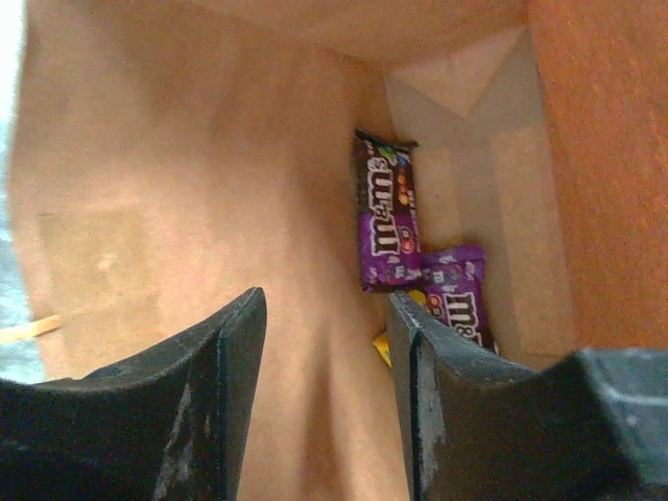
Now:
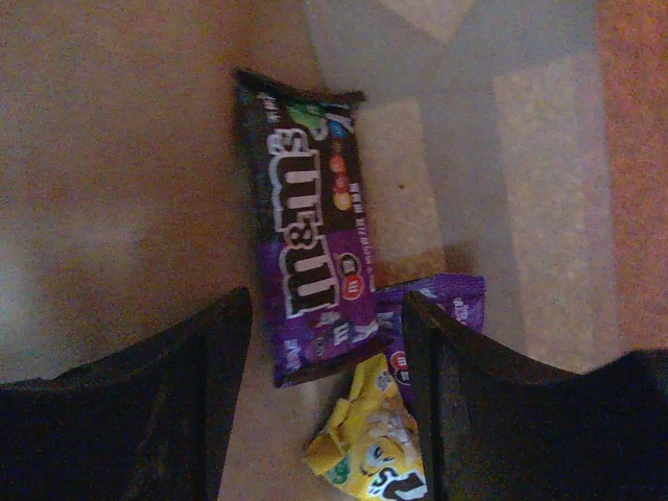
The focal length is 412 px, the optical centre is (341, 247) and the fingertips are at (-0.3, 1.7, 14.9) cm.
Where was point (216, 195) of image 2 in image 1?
[339, 187]
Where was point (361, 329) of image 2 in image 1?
[411, 271]
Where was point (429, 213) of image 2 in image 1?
[453, 211]
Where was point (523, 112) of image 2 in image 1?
[508, 154]
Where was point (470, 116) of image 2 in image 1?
[477, 157]
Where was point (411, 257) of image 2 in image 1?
[442, 236]
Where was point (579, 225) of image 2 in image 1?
[541, 221]
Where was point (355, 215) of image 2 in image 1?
[410, 208]
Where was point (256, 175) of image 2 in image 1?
[360, 179]
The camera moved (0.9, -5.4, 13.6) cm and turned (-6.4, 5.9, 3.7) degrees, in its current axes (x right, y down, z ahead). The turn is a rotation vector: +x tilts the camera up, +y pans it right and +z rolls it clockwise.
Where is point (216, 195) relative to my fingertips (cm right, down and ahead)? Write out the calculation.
In image 1: (339, 187)
Lens distortion: small
Corrected for the turn = (339, 187) rotated by (6.4, -5.9, -3.7) degrees = (290, 140)
Shift in x = 290 - 216 = 74 px
Pixels from centre = 290 - 341 = -51 px
Depth = (focal length * move right - pixels from centre * move ahead) / shift = (412 * 0.9 - (-51) * 13.6) / 74 = (370.8 - (-693.6)) / 74 = 1064.4 / 74 = 14.4 cm
Right of the camera = (x - centre x) * depth / focal length = (216 - 341) * 14.4 / 412 = -4.4 cm
Down from the camera = (y - centre y) * depth / focal length = (195 - 247) * 14.4 / 412 = -1.8 cm
Offset = (right, down, depth) - fingertips = (-4.4, -1.8, 14.4) - (-0.3, 1.7, 14.9) = (-4.1, -3.5, -0.5) cm
If I closed now, would that point be between the fingertips? no
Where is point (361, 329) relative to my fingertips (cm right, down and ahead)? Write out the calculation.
In image 1: (411, 271)
Lens distortion: small
Corrected for the turn = (411, 271) rotated by (6.4, -5.9, -3.7) degrees = (368, 222)
Shift in y = 222 - 329 = -107 px
Pixels from centre = 222 - 247 = -25 px
Depth = (focal length * move down - pixels from centre * move ahead) / shift = (412 * (-5.4) - (-25) * 13.6) / (-107) = (-2224.8 - (-340)) / (-107) = -1884.8 / (-107) = 17.6 cm
Right of the camera = (x - centre x) * depth / focal length = (361 - 341) * 17.6 / 412 = 0.9 cm
Down from the camera = (y - centre y) * depth / focal length = (329 - 247) * 17.6 / 412 = 3.5 cm
Offset = (right, down, depth) - fingertips = (0.9, 3.5, 17.6) - (-0.3, 1.7, 14.9) = (1.2, 1.8, 2.7) cm
If I closed now, would that point be between the fingertips? no
